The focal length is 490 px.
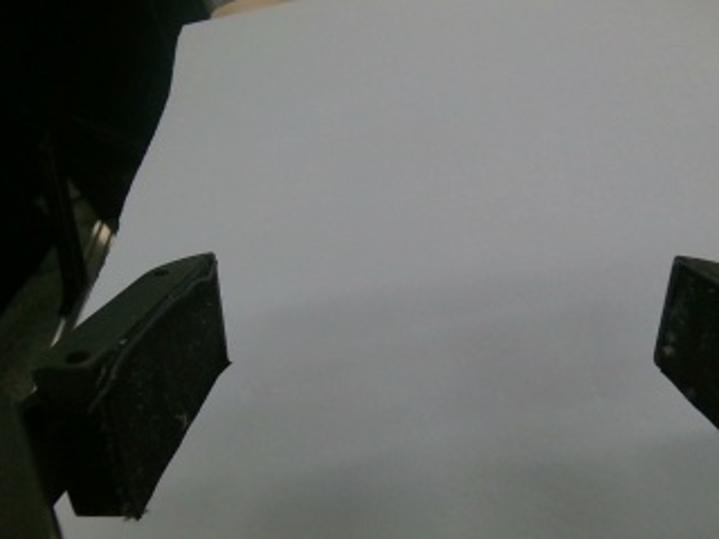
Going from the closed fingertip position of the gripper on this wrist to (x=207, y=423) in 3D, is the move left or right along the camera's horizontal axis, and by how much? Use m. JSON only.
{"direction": "left", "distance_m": 0.069}

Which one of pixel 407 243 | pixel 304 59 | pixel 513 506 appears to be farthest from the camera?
pixel 304 59

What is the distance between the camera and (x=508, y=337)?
167 mm

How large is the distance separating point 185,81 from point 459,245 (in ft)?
0.854

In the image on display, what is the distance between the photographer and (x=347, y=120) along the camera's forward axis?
28.7 cm

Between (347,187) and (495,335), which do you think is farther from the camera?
(347,187)

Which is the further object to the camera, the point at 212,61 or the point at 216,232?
the point at 212,61

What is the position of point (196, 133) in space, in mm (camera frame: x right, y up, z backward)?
(-100, 84, -308)

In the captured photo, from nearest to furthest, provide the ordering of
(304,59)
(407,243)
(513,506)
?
(513,506)
(407,243)
(304,59)

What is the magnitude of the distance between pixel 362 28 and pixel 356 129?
13.7cm

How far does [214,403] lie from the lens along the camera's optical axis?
0.575 ft

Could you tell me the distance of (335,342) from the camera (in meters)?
0.183

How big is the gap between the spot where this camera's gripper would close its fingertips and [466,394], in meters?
0.058

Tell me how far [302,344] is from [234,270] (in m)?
0.056

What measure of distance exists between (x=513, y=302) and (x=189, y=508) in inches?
5.02

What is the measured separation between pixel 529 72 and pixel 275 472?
0.848ft

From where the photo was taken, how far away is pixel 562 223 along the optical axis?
0.651 feet

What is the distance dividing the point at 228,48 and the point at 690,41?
1.052 feet

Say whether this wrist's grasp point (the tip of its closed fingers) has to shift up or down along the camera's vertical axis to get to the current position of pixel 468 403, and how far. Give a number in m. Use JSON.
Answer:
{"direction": "down", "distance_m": 0.035}

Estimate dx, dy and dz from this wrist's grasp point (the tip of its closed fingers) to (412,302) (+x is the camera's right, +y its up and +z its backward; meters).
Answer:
(0.003, -0.005, -0.075)

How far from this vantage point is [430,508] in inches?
5.37

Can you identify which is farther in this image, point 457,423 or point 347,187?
point 347,187

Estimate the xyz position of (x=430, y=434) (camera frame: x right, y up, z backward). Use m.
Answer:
(0.022, -0.052, -0.151)

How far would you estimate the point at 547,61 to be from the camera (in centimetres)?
29.2

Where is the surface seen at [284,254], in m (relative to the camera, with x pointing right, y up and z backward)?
(-0.033, 0.007, -0.220)

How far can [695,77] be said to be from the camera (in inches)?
9.92

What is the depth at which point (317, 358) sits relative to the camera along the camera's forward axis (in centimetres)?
18.0
